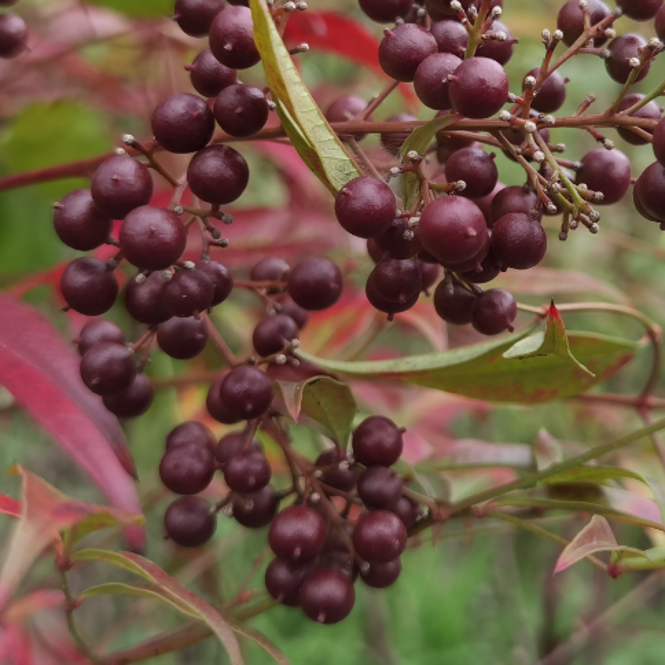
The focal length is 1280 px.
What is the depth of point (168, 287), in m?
0.158
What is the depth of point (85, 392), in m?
0.167
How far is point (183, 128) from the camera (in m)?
0.156
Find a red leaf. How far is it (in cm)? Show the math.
Location: (334, 36)
Opposite edges: (286, 21), (377, 51)
Size in the image = √((377 - 286)² + (51 - 21)²) = 96 px
Physical size ≈ 1.6 cm
Distance from the camera = focal length · physical size / size in the image = 1280 · 1.6 / 96 = 21.3 cm
